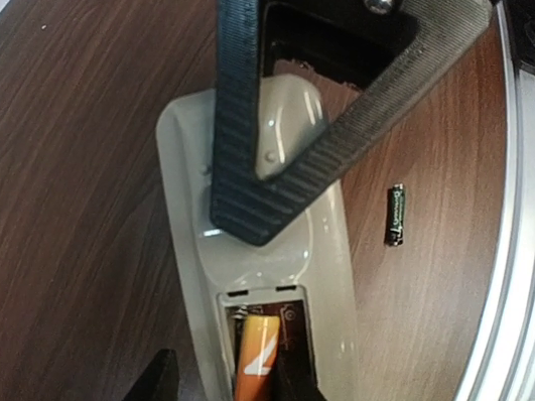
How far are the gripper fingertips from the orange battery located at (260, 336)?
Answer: 1.9 centimeters.
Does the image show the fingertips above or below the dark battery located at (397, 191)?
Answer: Below.
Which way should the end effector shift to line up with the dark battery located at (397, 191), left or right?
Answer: Right.
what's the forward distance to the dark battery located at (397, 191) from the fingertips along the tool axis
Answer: 13.6 centimeters.
